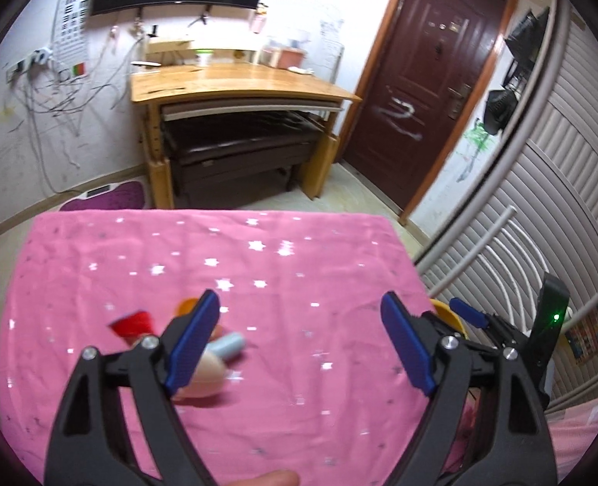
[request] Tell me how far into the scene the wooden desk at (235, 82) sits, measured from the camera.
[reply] 781 mm
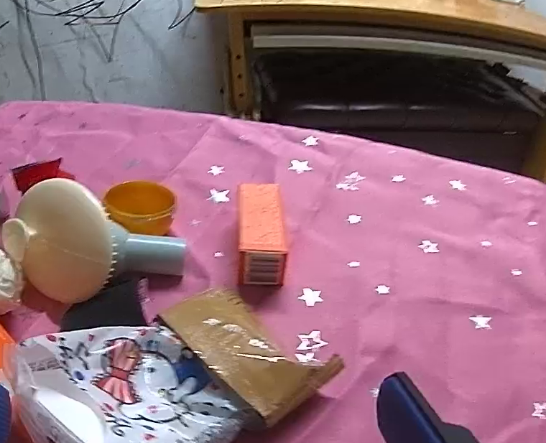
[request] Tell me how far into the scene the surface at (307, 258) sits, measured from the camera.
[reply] 235 mm
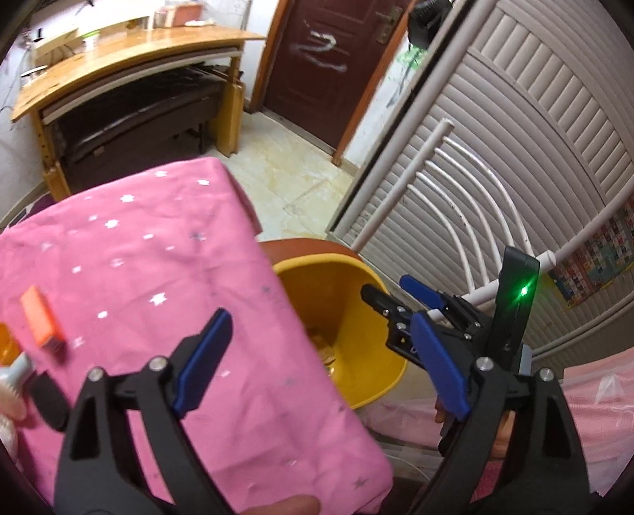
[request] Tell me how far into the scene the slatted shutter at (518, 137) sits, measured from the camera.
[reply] 470 mm
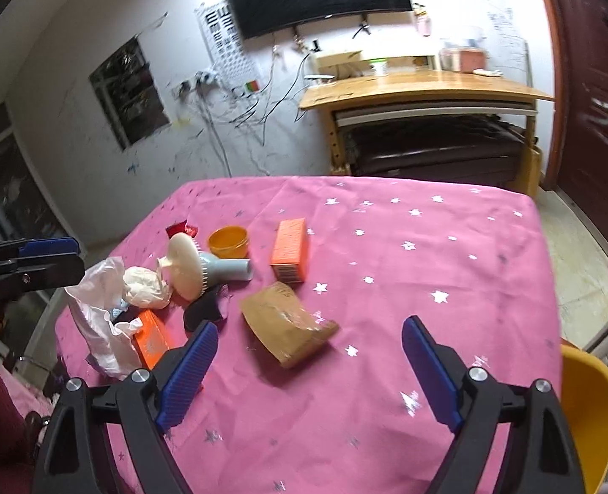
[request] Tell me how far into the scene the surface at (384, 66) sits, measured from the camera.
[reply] 1065 mm
